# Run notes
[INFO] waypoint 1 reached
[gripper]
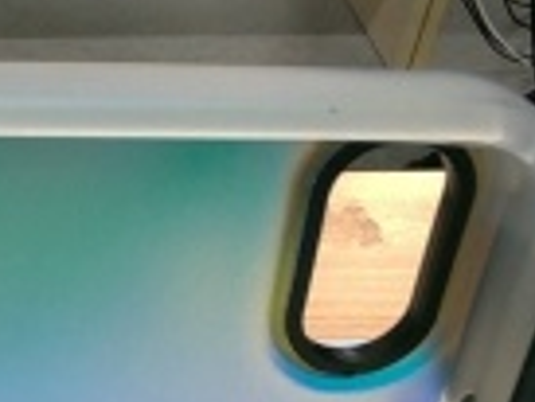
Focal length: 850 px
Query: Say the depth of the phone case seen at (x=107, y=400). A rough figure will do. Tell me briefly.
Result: The depth is 8cm.
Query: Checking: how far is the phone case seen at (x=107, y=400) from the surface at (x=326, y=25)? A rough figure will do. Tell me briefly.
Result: It comes to 165cm.
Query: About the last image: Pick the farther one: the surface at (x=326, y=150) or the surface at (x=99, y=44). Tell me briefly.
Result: It would be the surface at (x=99, y=44).
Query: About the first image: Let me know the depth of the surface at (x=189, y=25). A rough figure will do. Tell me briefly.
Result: Estimated at 161cm.
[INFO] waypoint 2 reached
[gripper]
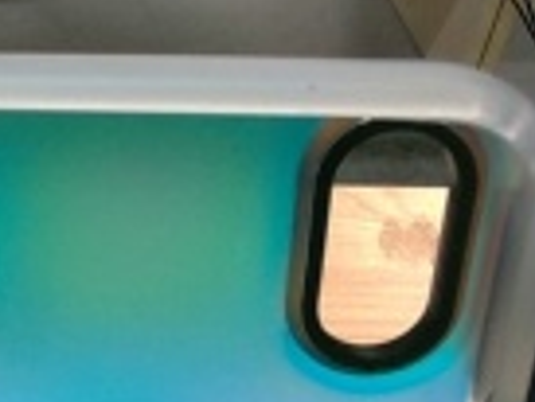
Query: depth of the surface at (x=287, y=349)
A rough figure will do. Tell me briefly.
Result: Somewhere near 9cm.
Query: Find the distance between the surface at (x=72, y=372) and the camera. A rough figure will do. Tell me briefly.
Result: It's about 8cm away.
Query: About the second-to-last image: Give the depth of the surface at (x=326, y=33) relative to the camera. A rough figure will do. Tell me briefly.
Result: 166cm from the camera.
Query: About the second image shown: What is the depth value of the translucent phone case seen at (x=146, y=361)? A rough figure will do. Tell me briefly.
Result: 9cm.
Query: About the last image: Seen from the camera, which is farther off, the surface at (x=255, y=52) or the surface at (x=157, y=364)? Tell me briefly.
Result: The surface at (x=255, y=52) is deeper.
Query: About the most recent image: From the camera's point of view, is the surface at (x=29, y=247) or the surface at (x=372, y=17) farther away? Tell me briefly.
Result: The surface at (x=372, y=17) is the farther one.
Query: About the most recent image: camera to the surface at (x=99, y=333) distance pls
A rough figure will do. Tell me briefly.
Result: I'd estimate 8cm.
